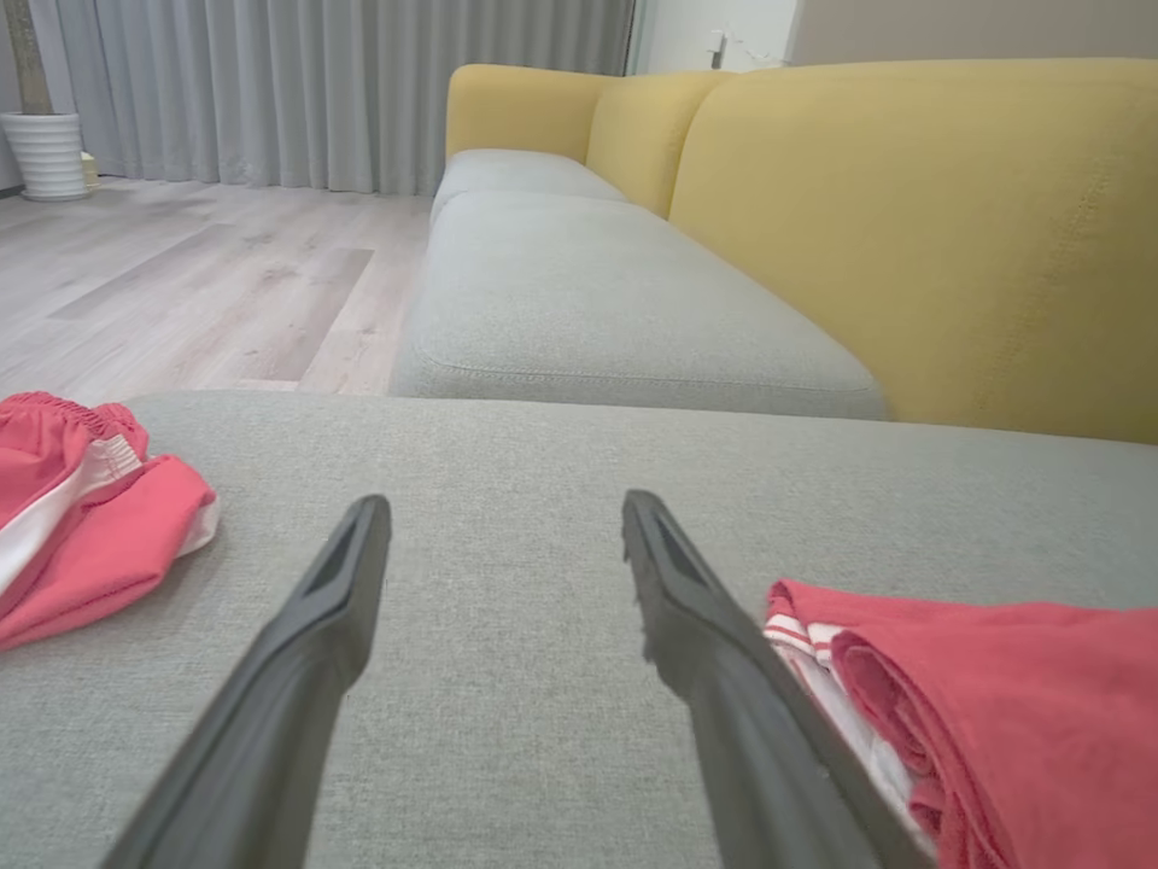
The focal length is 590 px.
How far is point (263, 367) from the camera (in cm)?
134.2
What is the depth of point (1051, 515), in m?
0.353
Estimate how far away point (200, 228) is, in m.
2.443
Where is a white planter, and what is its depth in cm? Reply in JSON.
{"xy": [44, 134], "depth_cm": 256.3}
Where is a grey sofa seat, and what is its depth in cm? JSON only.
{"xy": [515, 746], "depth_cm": 21.1}
